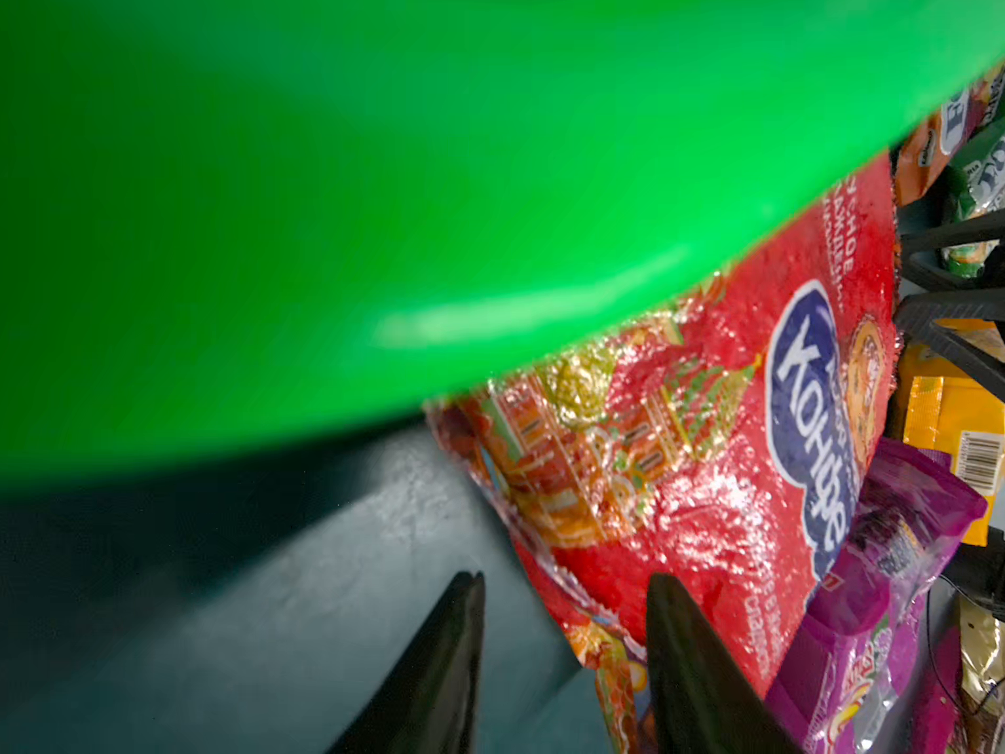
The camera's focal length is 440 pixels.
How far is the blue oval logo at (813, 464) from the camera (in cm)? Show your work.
True size ≈ 9.3 cm
Edge pixels: (788, 303), (830, 566)
Size in the image = sqrt((830 - 788)^2 + (566 - 303)^2) = 266 px
Depth = focal length * true size / size in the image = 440 * 9.3 / 266 = 15.4 cm
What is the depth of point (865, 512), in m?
0.23
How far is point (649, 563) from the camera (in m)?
0.11
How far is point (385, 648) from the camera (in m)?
0.12
